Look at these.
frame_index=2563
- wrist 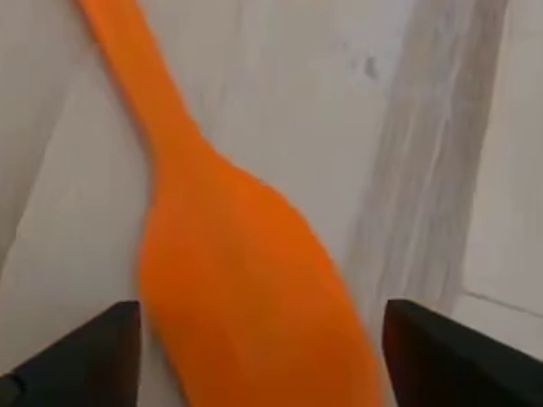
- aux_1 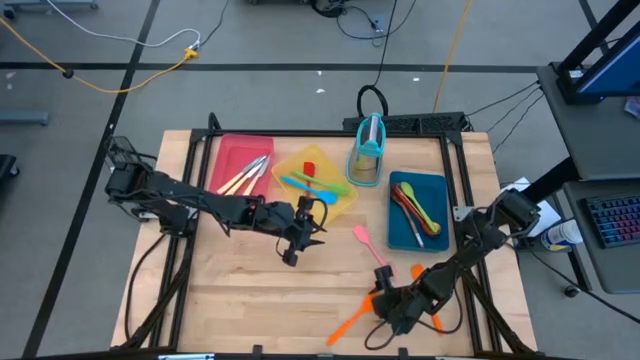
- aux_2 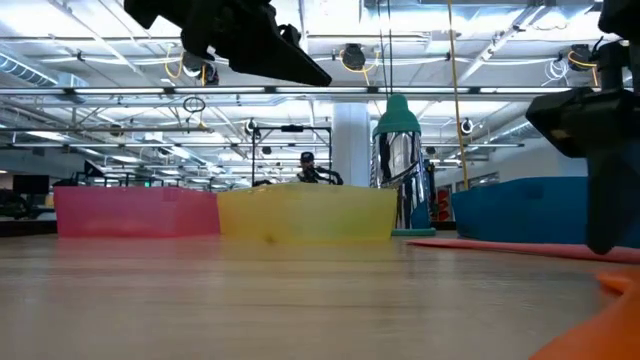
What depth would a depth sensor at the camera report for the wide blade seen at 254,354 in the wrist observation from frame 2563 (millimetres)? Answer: 117 mm
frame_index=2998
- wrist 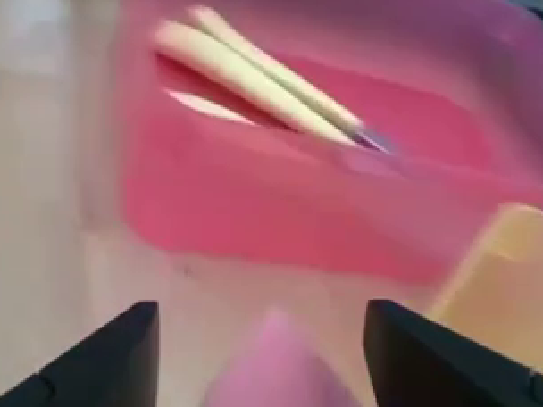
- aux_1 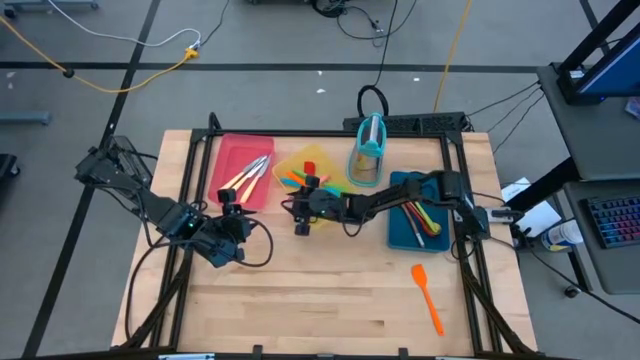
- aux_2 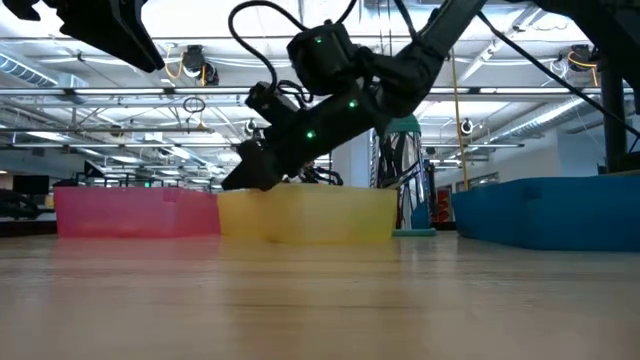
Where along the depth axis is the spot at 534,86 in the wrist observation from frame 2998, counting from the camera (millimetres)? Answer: 363 mm
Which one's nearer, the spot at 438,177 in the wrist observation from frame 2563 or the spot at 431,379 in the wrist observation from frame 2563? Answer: the spot at 431,379 in the wrist observation from frame 2563
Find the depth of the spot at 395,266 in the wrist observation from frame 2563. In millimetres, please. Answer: 135 mm
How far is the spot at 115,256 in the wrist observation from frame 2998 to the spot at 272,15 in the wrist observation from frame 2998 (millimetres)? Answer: 214 mm
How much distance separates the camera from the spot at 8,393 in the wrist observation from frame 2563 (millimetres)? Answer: 64 mm
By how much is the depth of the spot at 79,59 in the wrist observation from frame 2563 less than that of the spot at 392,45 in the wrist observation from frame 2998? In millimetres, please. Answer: 257 mm
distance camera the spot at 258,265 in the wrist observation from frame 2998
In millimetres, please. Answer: 218 mm
